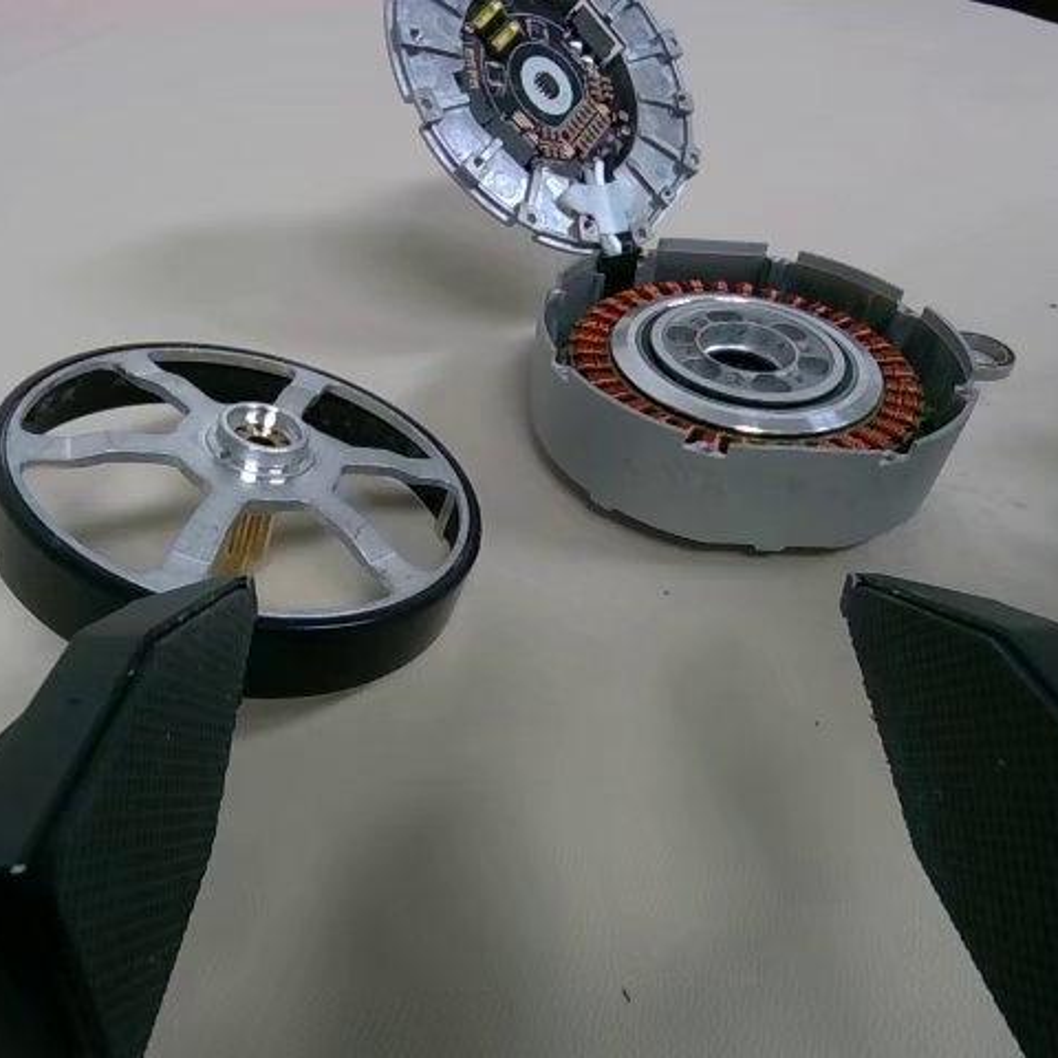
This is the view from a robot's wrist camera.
To move the copper-wound round motor housing toward the middle of the image, do I slide it right or left?

left

If the copper-wound round motor housing tows the lid behind it, which way is the pair heading in the image, right or left?

right

Suppose the image is rotated 180 degrees. Which of the copper-wound round motor housing or the lid would end up nearer the bottom edge?

the lid

